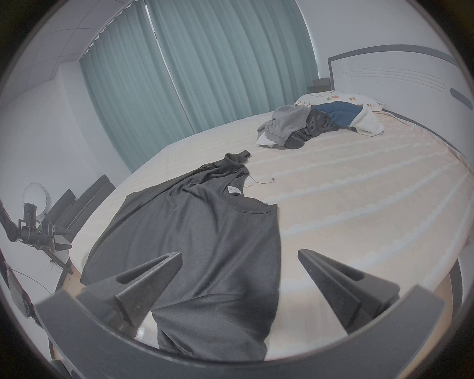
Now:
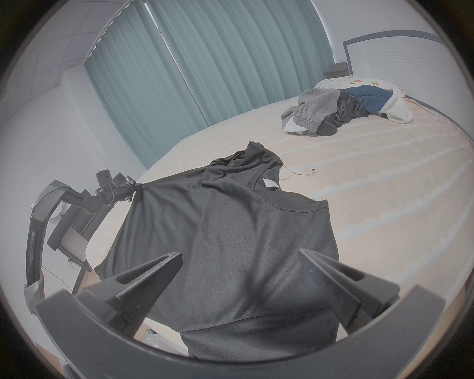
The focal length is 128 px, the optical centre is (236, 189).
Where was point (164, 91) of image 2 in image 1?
[154, 96]
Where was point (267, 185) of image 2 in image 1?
[230, 191]
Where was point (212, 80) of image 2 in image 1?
[201, 89]
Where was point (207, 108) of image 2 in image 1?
[194, 115]
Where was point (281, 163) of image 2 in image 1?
[247, 173]
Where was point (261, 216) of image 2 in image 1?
[223, 216]
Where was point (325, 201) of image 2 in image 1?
[275, 205]
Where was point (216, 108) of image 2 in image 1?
[203, 116]
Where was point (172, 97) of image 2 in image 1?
[161, 103]
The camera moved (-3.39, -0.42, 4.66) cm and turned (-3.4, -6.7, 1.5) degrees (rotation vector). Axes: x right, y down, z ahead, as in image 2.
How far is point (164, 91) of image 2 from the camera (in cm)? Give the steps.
In image 1: (154, 96)
Lens distortion: too large to triangulate
Estimated depth ~ 125.3 cm
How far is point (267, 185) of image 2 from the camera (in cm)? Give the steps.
In image 1: (230, 191)
Lens distortion: small
Corrected for the turn = (230, 191) rotated by (3.4, 6.7, -1.5) degrees = (245, 183)
Parallax in x = 245 - 267 = -22 px
Pixels from centre = 245 - 236 = 9 px
Depth = (focal length * move right - pixels from centre * move ahead) / parallax = (128 * (-3.39) - 9 * 4.66) / (-22) = (-433.92 - 41.94) / (-22) = -475.86 / (-22) = 21.6 cm
